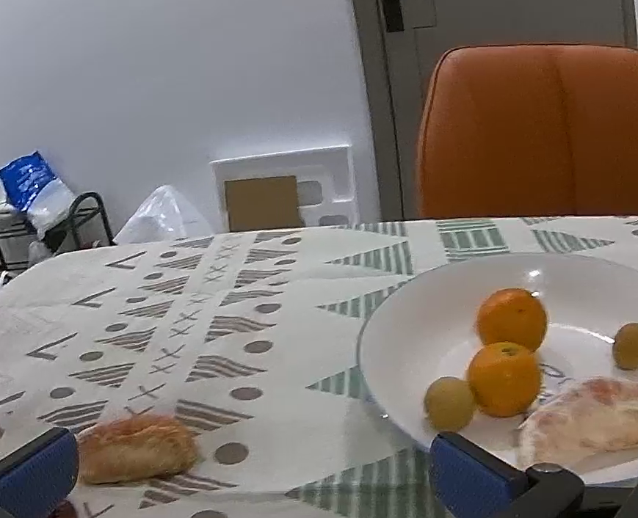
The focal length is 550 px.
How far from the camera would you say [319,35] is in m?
1.579

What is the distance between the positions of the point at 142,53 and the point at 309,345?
5.323 feet

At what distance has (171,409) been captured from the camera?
29.8 centimetres

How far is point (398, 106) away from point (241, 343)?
1409mm

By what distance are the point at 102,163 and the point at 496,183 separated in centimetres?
156.0

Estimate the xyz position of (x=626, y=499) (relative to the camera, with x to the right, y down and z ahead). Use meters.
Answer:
(0.054, 0.039, 0.076)

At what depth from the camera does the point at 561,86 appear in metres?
0.704

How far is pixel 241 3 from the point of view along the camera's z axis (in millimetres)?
1567

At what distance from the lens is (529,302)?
11.53 inches

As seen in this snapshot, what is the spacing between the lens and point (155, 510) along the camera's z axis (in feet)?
0.771

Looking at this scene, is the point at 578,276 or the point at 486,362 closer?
the point at 486,362

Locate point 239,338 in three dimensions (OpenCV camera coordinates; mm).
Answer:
(-53, 53, 361)

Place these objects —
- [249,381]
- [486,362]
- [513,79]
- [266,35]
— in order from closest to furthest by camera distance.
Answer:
[486,362] < [249,381] < [513,79] < [266,35]

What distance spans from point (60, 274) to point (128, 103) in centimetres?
137.9

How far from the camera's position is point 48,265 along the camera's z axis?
1.888 ft

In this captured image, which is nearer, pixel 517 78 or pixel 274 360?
pixel 274 360

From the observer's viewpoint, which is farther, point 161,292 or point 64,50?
point 64,50

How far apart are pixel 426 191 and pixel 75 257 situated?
1.385ft

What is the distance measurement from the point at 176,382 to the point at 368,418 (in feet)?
0.402

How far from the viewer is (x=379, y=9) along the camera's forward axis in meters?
1.516

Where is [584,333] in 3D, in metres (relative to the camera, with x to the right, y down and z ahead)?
(0.166, 0.042, 0.309)

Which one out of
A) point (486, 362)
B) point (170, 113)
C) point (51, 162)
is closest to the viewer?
point (486, 362)

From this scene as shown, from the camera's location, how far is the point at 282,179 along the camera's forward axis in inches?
68.32
